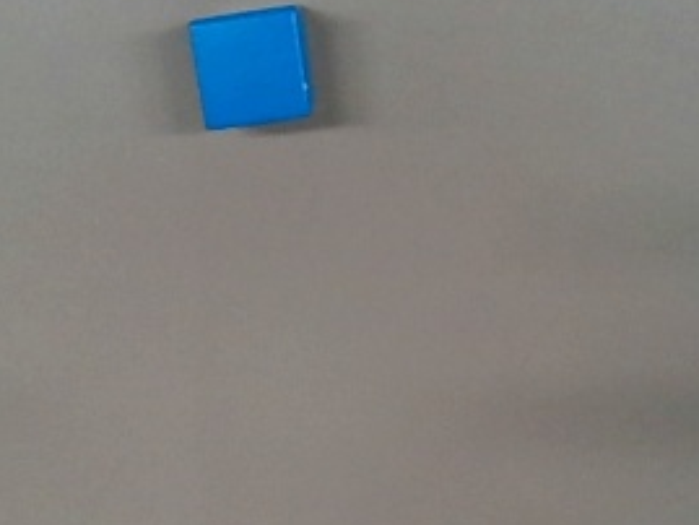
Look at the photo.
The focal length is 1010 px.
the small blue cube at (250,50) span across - 5.0 centimetres
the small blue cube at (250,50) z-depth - 45.6 centimetres
